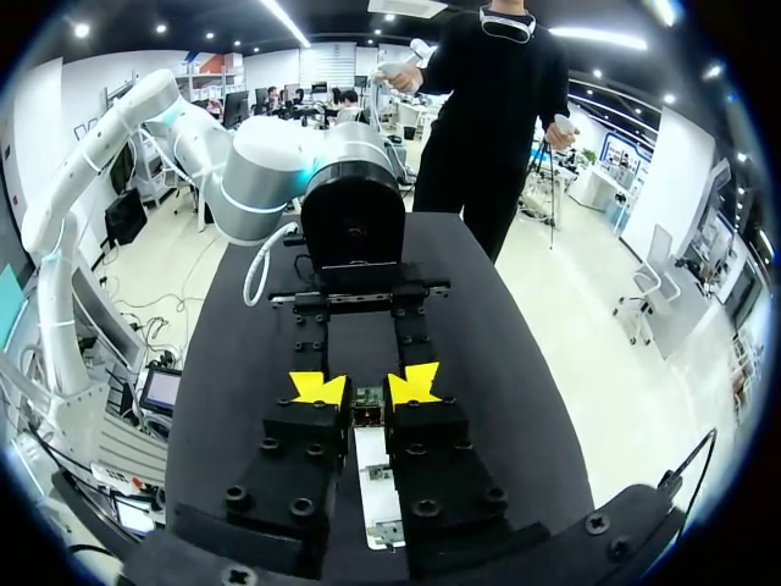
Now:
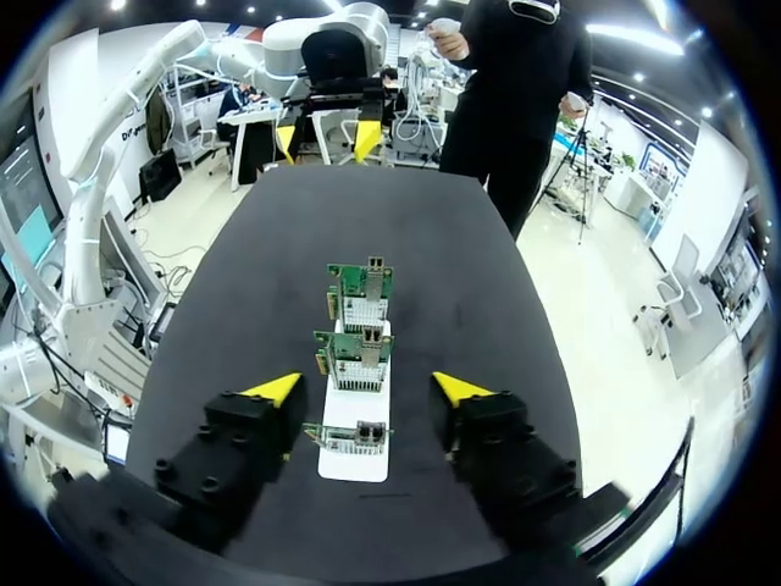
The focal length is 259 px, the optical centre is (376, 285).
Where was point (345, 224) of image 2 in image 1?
hidden
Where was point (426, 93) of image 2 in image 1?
[384, 110]
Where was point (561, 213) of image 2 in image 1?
[530, 219]
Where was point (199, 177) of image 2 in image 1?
[165, 216]
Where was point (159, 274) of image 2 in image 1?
[135, 326]
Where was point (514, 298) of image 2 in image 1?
[513, 349]
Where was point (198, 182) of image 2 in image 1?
[164, 222]
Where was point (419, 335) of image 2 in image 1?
hidden
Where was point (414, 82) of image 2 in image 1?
[375, 103]
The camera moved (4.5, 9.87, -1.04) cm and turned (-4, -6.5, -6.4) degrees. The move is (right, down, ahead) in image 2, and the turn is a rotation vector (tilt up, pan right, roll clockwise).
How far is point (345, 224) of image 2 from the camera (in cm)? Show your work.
Same point in image 1: hidden, so can't triangulate
Estimated depth ≈ 53.0 cm
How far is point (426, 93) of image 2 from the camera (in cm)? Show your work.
Same point in image 1: (384, 110)
Lens distortion: too large to triangulate
Estimated depth ≈ 435.4 cm
